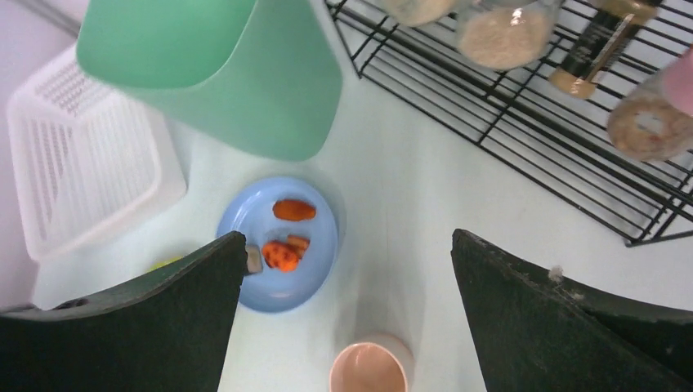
To reach the pink cup, what x, y, z offset in centimeters should be added to the fingertip position? Axes are the camera's: x right, y down, z forward.
(3.2, 19.9, 30.5)
